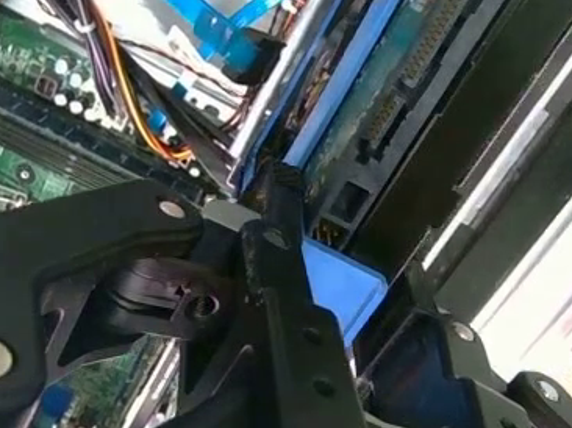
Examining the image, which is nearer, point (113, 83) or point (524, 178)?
point (524, 178)

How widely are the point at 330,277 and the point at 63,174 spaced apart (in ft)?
0.918

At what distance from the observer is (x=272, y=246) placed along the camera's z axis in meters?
0.115

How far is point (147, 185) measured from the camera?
0.113 meters

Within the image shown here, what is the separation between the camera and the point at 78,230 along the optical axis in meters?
0.092

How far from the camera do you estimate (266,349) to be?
8.4 cm

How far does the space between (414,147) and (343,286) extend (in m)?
0.033

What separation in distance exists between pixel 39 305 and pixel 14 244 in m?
0.012

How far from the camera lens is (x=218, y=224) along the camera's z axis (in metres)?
0.120

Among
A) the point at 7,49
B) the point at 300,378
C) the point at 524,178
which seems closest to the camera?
the point at 300,378

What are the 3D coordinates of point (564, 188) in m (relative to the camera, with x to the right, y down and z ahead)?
(0.090, -0.008, 0.201)

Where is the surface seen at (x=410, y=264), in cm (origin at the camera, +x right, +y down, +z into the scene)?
(2.8, 1.2, 14.0)

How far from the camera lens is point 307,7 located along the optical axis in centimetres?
20.8

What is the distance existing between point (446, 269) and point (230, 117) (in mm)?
139

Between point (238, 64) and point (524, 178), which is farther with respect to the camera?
point (524, 178)

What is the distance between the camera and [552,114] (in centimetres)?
19.8

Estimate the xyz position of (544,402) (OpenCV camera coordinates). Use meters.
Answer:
(0.047, 0.034, 0.109)

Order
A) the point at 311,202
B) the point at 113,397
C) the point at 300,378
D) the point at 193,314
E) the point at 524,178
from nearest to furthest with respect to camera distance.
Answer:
the point at 300,378 → the point at 193,314 → the point at 311,202 → the point at 524,178 → the point at 113,397

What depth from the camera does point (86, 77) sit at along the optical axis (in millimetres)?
345

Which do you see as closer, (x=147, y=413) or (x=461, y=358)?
(x=461, y=358)

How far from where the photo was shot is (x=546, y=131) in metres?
0.200

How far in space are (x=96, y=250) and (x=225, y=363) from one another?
0.089 ft
